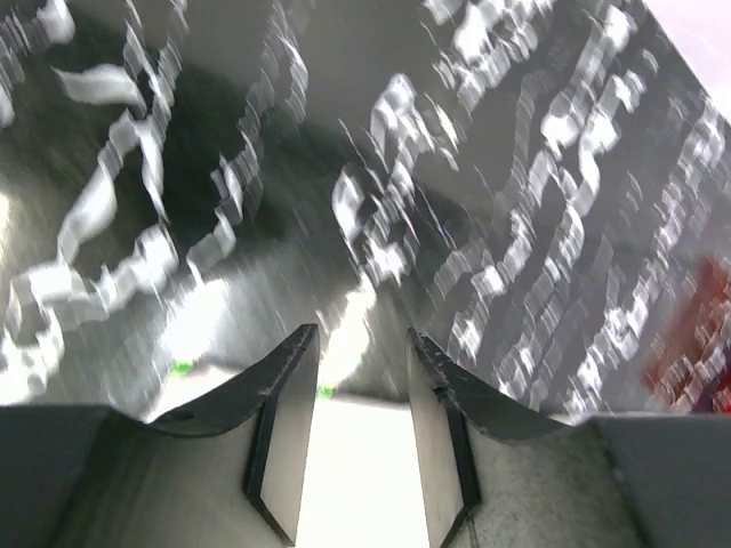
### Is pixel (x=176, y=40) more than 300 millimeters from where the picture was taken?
nope

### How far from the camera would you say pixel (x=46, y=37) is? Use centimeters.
14.3 centimeters from the camera.

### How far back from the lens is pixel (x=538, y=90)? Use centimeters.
I'd say 25.7 centimeters.

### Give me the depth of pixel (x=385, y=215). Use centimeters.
About 22.8 centimeters from the camera.

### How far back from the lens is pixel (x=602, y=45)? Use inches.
I'd estimate 10.7 inches.

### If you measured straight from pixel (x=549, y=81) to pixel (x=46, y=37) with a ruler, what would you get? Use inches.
The distance is about 9.6 inches.

